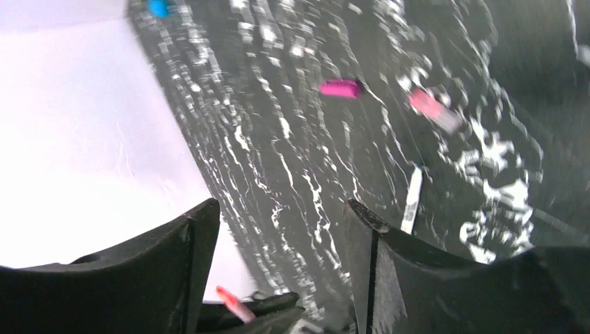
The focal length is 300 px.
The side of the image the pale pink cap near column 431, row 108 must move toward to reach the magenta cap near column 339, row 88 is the left.
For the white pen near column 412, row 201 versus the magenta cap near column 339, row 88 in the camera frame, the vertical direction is down.
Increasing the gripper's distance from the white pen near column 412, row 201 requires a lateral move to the left.
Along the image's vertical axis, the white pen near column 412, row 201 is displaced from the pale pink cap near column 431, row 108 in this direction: down.
